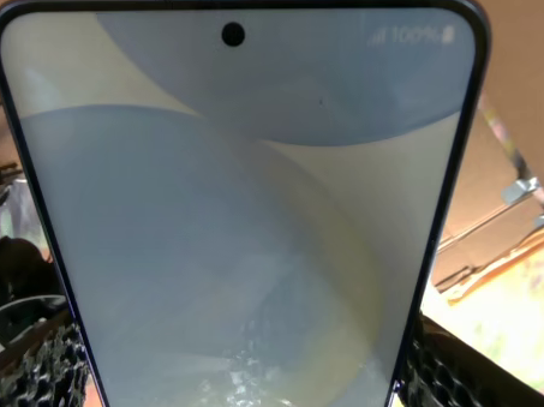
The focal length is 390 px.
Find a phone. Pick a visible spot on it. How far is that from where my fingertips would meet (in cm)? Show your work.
Where the fingertips would meet: at (248, 329), depth: about 9.5 cm
Phone: at (239, 123), depth: about 6.3 cm
Forward = object depth - fingertip depth = 6.3 - 9.5 = -3.2 cm
Right of the fingertips: about -0.1 cm
Down from the fingertips: about -4.5 cm
Straight-line distance = sqrt(forward^2 + right^2 + down^2) = sqrt((-3.2)^2 + (-0.1)^2 + (-4.5)^2) = 5.5 cm
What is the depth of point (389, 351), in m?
0.088
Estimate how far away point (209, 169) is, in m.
0.067
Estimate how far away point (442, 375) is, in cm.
7.4
